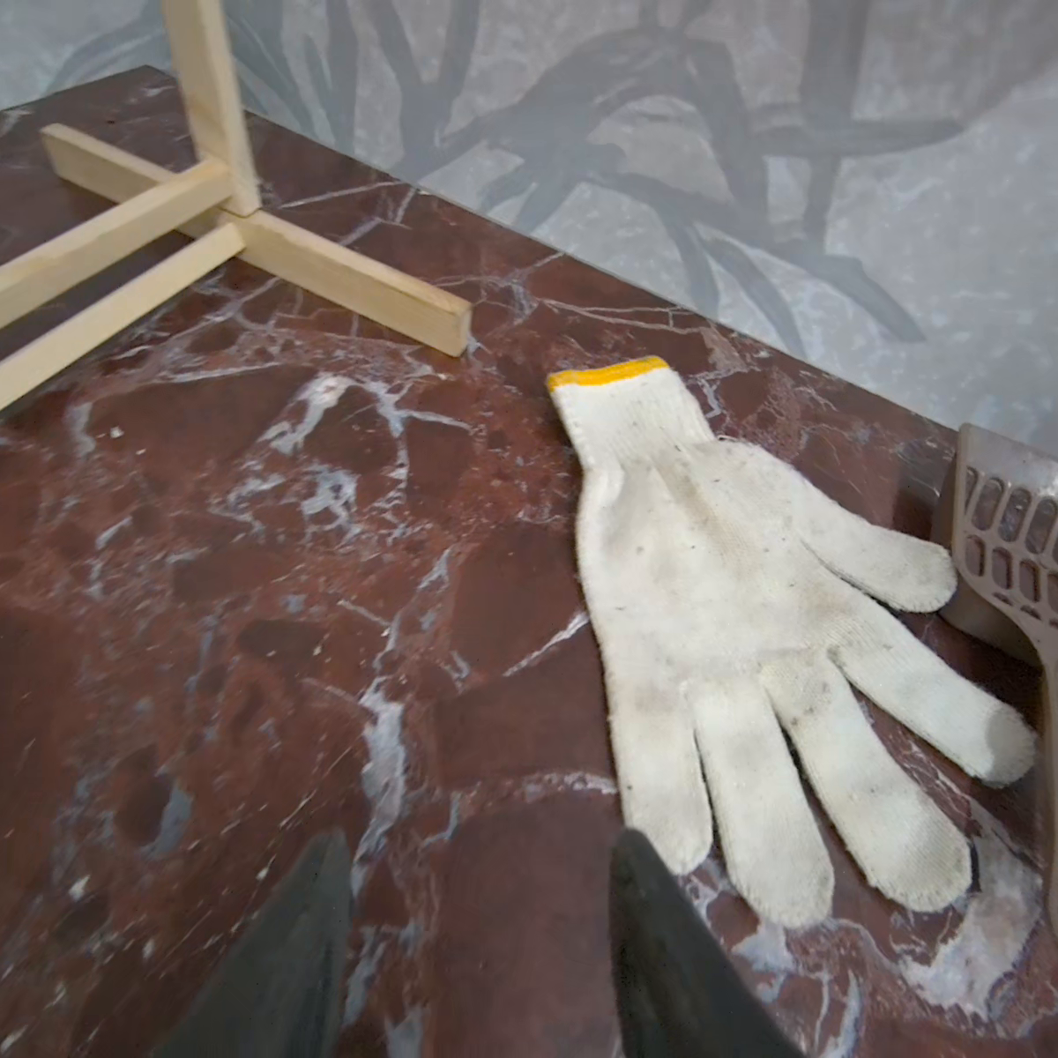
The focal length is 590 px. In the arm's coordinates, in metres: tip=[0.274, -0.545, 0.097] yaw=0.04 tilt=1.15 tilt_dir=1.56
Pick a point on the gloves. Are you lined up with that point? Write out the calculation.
Gloves: pixel (733, 585)
Going straight down, the gripper lands at: (443, 933)
Error right in the picture ≈ 0.107 m
Error up in the picture ≈ 0.104 m
Picture right, in the arm's axes = (cos(yaw), sin(yaw)) = (cos(0.04), sin(0.04)) = (0.999, 0.040)
Picture up, in the arm's axes = (-sin(yaw), cos(yaw)) = (-0.040, 0.999)
Move = error right * picture right + error up * picture up = 0.107 * (0.999, 0.040) + 0.104 * (-0.040, 0.999) = (0.103, 0.108) m
Target = tip + move = (0.274, -0.545) + (0.103, 0.108) = (0.377, -0.437) m
Length of the move = sqrt(0.103^2 + 0.108^2) = 0.149 m
Lined up (within 0.02 m)? 0.149 >= 0.02, so no
